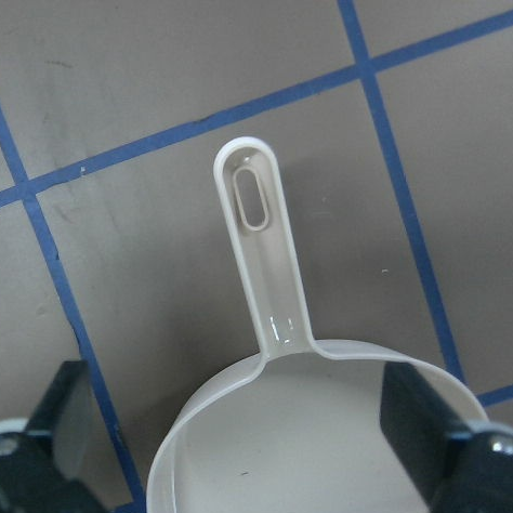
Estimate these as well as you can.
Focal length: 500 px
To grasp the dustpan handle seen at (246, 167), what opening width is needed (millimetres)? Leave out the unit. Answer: 39
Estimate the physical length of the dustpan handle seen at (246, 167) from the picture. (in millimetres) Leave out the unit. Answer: 148
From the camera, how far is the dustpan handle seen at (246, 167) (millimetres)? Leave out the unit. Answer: 331
